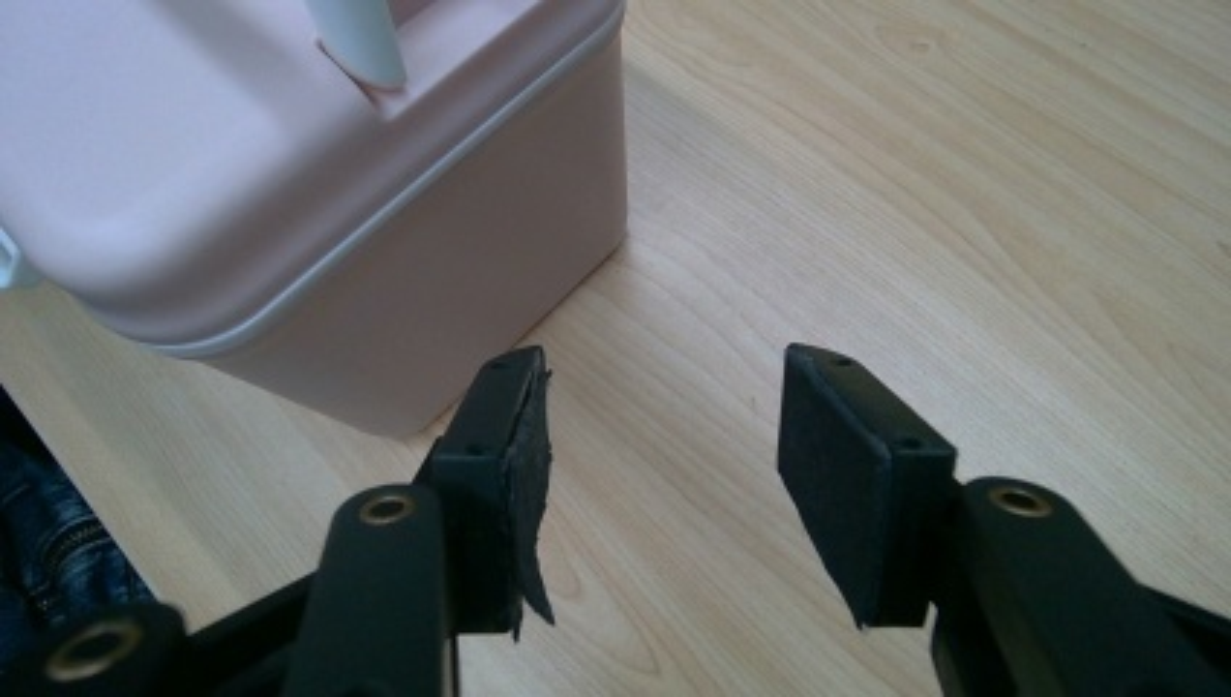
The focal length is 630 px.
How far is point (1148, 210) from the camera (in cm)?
27.7
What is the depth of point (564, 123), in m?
0.180
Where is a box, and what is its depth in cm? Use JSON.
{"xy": [323, 230], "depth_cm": 14.3}
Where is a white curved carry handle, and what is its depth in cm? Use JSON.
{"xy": [355, 30], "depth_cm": 12.9}
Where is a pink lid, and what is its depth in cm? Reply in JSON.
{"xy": [207, 166], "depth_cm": 13.1}
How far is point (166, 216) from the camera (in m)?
0.128
